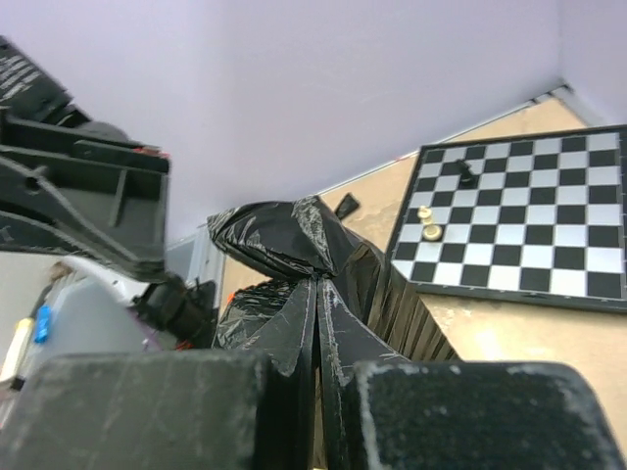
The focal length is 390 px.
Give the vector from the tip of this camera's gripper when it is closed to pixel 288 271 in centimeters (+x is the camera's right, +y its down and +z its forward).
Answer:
(-1.1, -0.6, -0.2)

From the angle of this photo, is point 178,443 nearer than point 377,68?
Yes

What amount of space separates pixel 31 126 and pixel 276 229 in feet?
0.54

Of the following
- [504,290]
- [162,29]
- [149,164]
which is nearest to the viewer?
[149,164]

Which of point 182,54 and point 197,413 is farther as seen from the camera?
point 182,54

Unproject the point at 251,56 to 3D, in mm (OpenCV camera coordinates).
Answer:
(-120, -318, 659)

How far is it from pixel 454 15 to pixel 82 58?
0.63 m

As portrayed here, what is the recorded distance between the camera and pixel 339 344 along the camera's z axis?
0.275 feet

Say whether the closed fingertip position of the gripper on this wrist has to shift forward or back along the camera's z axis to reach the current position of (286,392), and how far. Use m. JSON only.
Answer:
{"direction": "back", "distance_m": 0.104}

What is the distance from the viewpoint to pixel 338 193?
78.9cm

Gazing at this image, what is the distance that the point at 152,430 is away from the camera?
0.03 metres

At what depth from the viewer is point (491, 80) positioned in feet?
2.38

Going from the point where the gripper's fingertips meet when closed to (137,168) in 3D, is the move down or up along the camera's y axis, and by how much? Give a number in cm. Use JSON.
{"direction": "up", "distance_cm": 5.9}

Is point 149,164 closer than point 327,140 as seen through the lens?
Yes

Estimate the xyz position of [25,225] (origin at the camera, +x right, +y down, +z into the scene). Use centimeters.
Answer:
(-15.1, -0.8, 19.5)

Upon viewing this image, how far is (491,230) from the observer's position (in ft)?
1.80

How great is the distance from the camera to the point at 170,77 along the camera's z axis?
0.67m

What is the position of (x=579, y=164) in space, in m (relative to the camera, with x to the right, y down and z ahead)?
(0.374, -0.110, 0.552)

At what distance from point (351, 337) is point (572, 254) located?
49.5 cm

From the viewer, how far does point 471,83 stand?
2.381 feet

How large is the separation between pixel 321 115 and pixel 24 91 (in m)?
0.55

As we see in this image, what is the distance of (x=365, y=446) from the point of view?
3.3 cm

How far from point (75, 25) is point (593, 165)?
81.3 cm

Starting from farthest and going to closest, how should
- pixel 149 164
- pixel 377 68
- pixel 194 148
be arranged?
1. pixel 194 148
2. pixel 377 68
3. pixel 149 164

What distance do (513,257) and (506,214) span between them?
0.245 ft

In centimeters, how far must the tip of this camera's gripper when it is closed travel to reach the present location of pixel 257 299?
2.9

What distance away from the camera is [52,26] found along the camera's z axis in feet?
1.98
